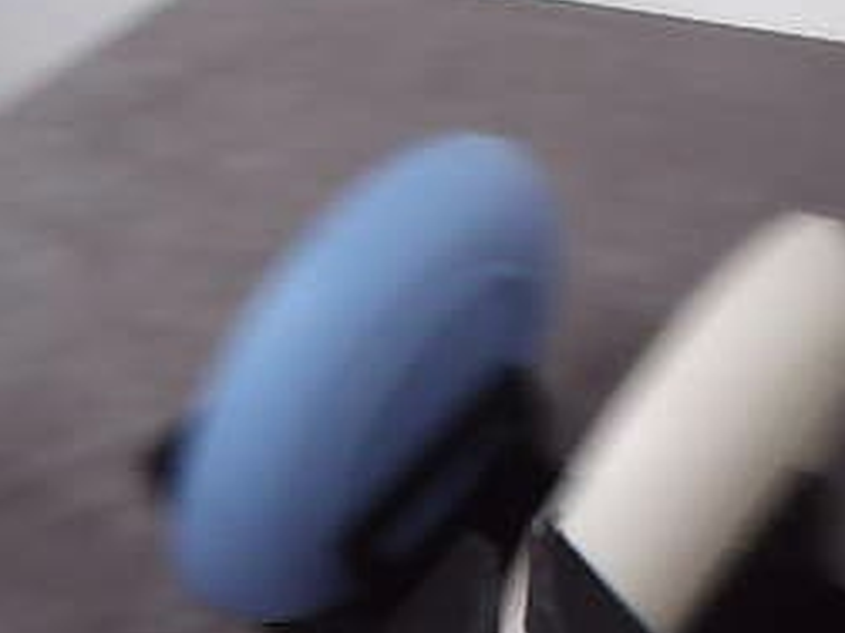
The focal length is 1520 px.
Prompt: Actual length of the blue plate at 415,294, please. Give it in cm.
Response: Approximately 18.9 centimeters.

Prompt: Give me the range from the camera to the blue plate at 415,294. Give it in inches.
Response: Roughly 19.5 inches.

